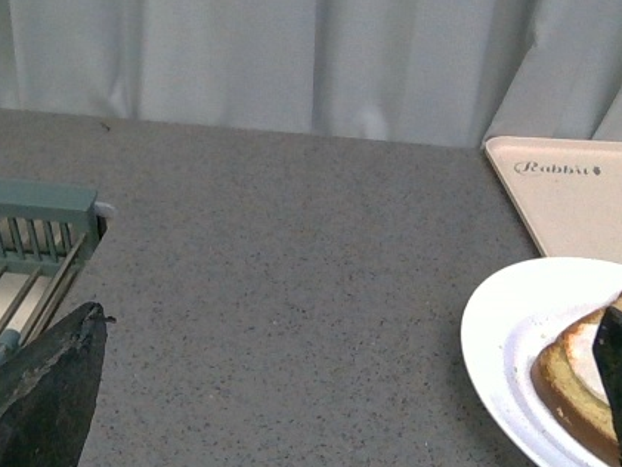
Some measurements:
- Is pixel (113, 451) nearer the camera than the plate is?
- Yes
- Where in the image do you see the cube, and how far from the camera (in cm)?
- I can't see the cube here.
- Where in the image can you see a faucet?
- No faucet in view, so I can't say.
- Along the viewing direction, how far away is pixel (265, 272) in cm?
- 48.9 centimetres
